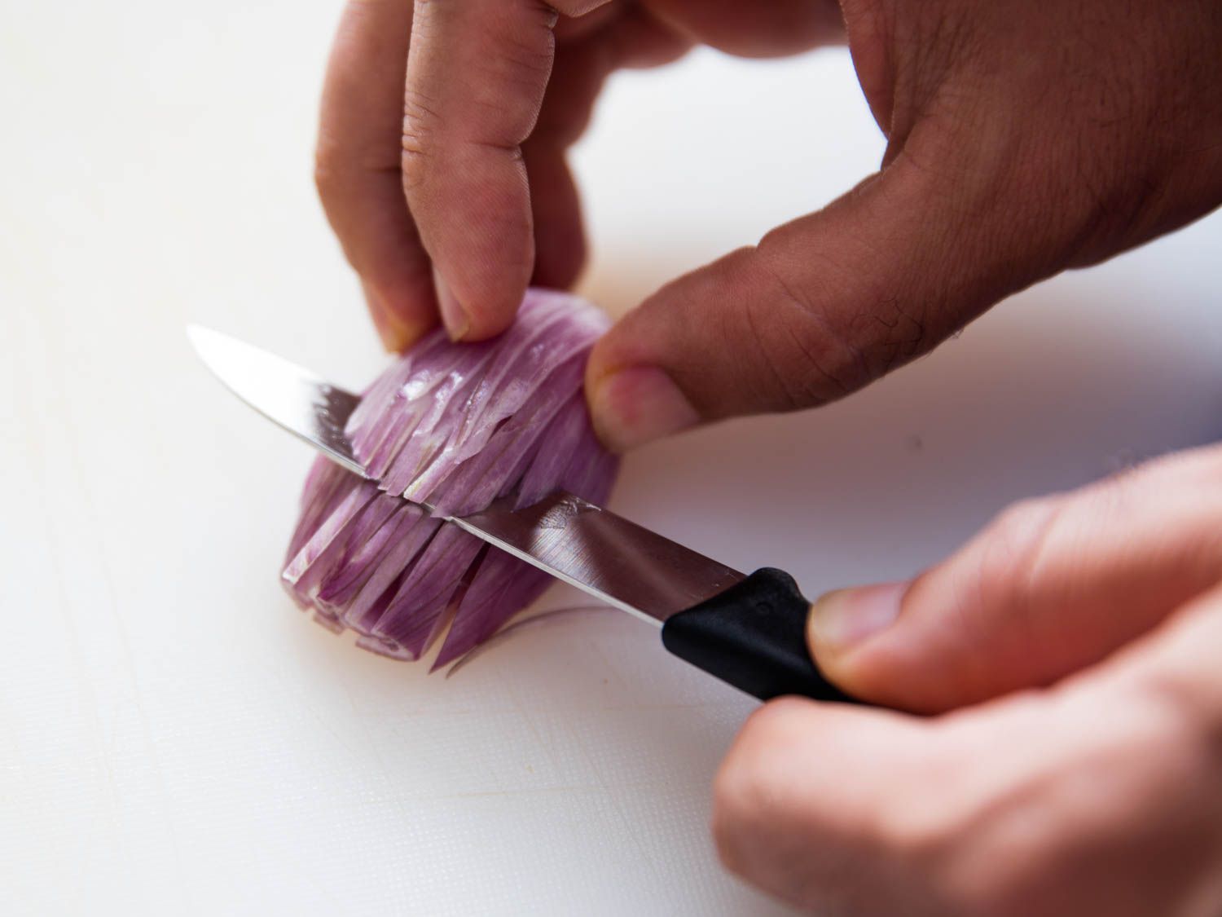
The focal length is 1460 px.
Checking the surface at (642, 176) against the paring knife, the one with less depth is the paring knife.
As far as I can tell, the surface at (181, 722) is 220 mm from the camera.
The depth of the surface at (635, 566) is 199 mm.
The range from the camera to the surface at (613, 394) is 224 mm.
The estimated distance from the surface at (635, 566) to the paring knife @ (578, 545) is 11 mm.
